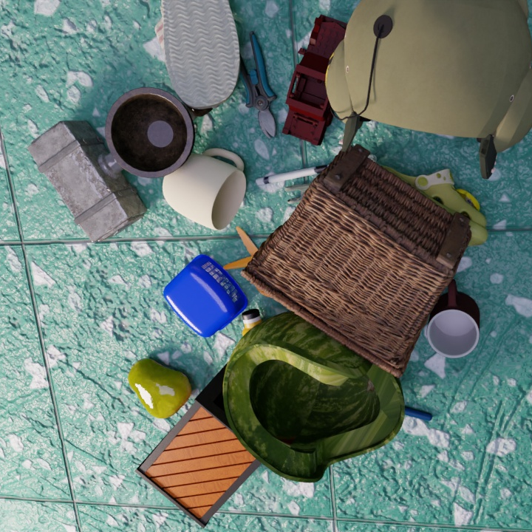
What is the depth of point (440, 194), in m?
0.906
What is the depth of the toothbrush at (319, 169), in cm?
99.4
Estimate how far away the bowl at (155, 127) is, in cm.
94.5
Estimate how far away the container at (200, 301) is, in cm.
106.5
